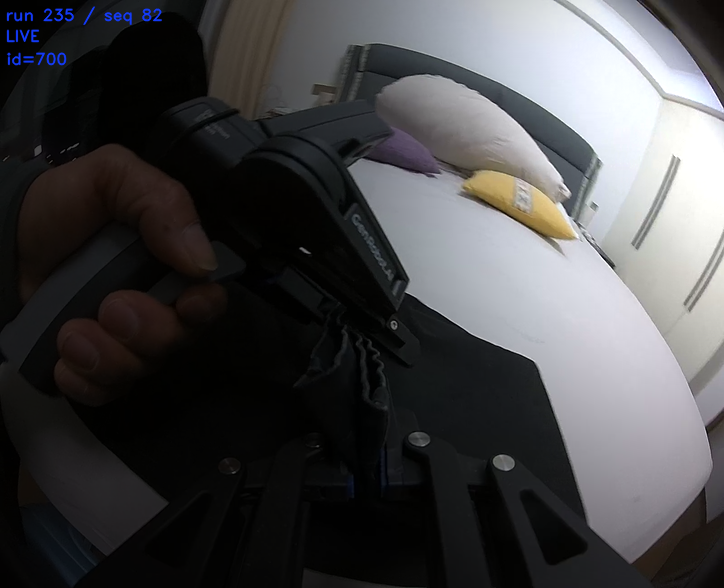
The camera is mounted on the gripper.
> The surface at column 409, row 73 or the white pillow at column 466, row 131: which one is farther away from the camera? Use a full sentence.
Between the surface at column 409, row 73 and the white pillow at column 466, row 131, the one lying at greater depth is the surface at column 409, row 73.
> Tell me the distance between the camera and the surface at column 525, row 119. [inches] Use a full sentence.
From the viewpoint of this photo, the surface at column 525, row 119 is 54.1 inches away.
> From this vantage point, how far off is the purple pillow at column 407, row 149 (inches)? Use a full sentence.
Relative to the camera, the purple pillow at column 407, row 149 sits at a depth of 35.0 inches.
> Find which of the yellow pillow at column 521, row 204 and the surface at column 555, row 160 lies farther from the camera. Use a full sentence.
Of the yellow pillow at column 521, row 204 and the surface at column 555, row 160, the more remote from the camera is the surface at column 555, row 160.
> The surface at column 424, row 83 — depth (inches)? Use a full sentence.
The distance from the camera to the surface at column 424, row 83 is 42.1 inches.
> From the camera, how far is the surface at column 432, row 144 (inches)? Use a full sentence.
The depth at the surface at column 432, row 144 is 46.8 inches.
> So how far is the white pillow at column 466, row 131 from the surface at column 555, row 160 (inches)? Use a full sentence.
The straight-line distance between the white pillow at column 466, row 131 and the surface at column 555, row 160 is 43.2 inches.
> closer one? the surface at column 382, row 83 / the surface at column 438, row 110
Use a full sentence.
In this photo, of the surface at column 382, row 83 and the surface at column 438, row 110, the one closer to the camera is the surface at column 438, row 110.
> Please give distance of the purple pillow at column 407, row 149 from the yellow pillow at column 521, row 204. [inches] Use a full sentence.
The yellow pillow at column 521, row 204 lies at a distance from the purple pillow at column 407, row 149 of about 17.5 inches.
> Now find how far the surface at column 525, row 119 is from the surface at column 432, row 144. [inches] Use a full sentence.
Between the surface at column 432, row 144 and the surface at column 525, row 119, the distance is 38.4 inches.
